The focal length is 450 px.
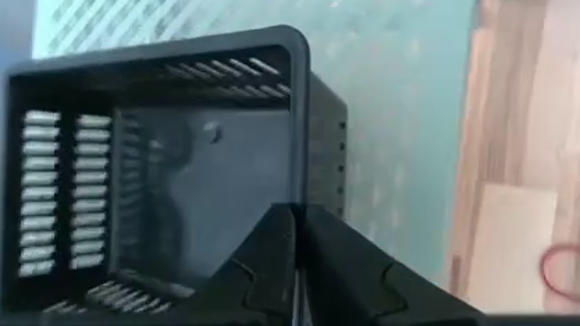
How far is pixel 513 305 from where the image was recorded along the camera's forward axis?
0.298 metres

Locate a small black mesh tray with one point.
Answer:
[157,174]

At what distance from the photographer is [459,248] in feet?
1.017

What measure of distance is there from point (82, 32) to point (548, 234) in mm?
300

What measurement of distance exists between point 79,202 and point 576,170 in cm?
28.4

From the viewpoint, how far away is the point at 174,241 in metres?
0.200

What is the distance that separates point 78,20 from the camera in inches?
9.21

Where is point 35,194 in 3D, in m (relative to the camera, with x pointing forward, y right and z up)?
(0.189, -0.111, -0.014)

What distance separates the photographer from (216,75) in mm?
145

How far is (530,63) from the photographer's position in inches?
11.54

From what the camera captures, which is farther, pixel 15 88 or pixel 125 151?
pixel 125 151

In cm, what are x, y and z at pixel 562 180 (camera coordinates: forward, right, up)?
(28.8, 16.7, -1.0)

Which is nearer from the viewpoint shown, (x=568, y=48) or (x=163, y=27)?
(x=163, y=27)

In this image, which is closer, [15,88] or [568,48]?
[15,88]

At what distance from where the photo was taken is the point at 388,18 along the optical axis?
17.5cm

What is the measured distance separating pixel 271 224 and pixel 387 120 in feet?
0.319

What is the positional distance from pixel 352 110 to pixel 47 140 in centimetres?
13.3

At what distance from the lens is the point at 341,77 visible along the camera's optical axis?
0.182 m
